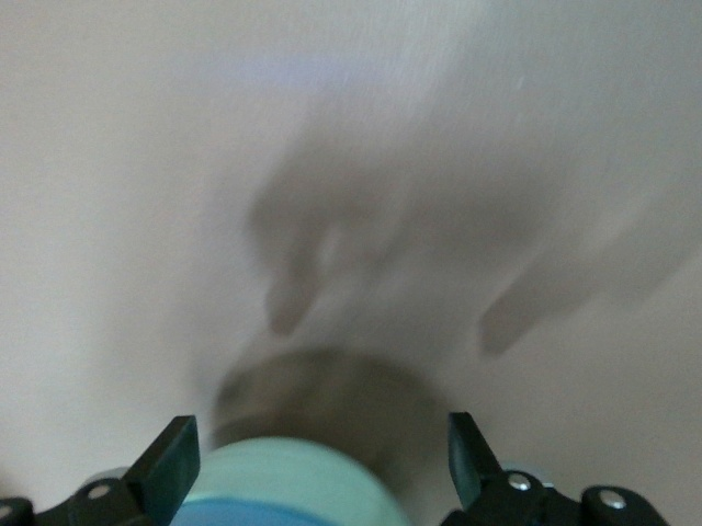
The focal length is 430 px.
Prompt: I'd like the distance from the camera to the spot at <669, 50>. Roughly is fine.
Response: about 0.13 m

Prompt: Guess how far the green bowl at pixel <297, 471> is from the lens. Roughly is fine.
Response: about 0.17 m

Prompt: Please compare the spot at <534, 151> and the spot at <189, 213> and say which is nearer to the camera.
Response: the spot at <534, 151>

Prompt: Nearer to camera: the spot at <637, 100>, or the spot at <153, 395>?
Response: the spot at <637, 100>

